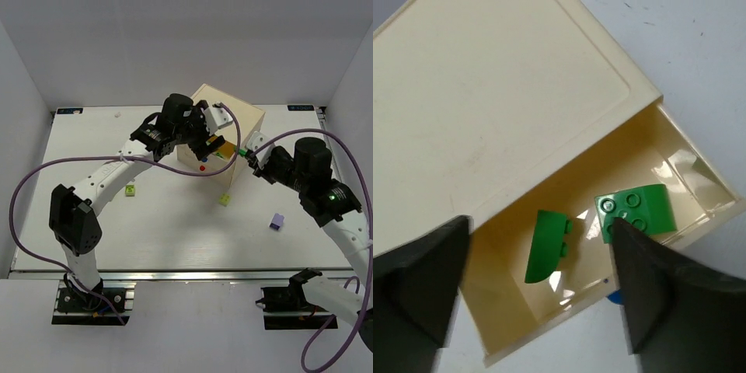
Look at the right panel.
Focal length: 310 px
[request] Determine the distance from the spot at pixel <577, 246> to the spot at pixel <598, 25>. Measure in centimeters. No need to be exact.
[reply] 15 centimeters
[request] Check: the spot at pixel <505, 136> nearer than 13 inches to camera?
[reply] yes
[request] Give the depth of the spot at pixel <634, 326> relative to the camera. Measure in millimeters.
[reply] 109 millimeters
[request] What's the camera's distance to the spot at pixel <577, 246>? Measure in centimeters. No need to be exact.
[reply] 23 centimeters
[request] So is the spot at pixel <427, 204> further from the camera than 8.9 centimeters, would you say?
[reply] yes
